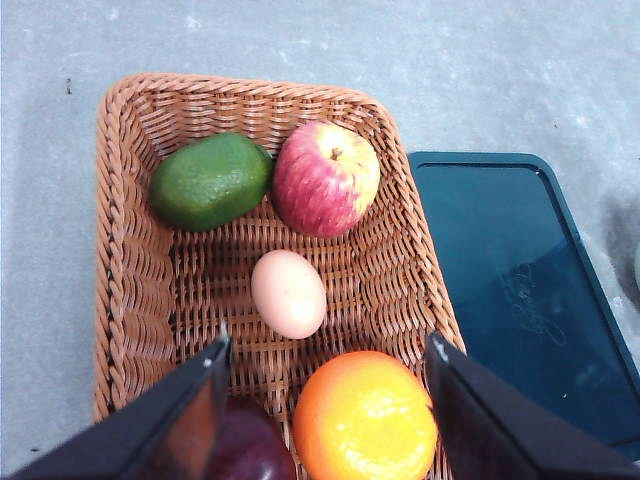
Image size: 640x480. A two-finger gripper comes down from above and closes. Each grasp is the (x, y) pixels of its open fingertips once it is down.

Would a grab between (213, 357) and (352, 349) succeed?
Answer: No

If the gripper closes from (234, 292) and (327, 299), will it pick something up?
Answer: Yes

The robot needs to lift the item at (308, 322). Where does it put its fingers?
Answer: [[232, 305], [329, 300]]

